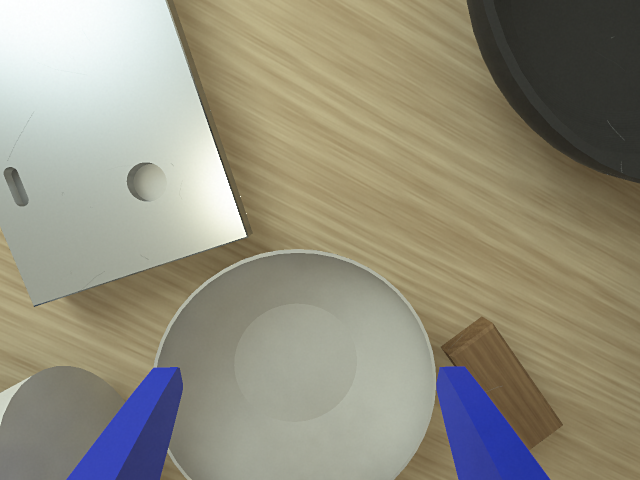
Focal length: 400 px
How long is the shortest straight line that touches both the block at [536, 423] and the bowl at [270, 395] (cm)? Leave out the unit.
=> 1.5
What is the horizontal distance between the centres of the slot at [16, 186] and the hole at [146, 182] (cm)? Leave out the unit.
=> 4.3
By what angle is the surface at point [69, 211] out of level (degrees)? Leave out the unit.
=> 0
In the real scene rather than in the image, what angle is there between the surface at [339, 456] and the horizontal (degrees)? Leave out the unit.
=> 37
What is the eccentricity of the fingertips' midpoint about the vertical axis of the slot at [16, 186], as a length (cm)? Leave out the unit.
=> 11.2
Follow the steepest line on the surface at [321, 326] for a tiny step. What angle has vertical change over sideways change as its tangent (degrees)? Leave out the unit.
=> 0
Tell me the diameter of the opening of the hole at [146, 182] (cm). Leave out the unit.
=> 1.4
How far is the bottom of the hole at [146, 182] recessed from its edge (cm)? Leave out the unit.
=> 0.6
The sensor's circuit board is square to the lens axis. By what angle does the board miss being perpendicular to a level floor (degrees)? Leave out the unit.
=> 83
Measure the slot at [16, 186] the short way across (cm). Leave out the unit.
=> 0.5
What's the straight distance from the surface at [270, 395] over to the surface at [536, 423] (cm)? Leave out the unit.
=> 11.2
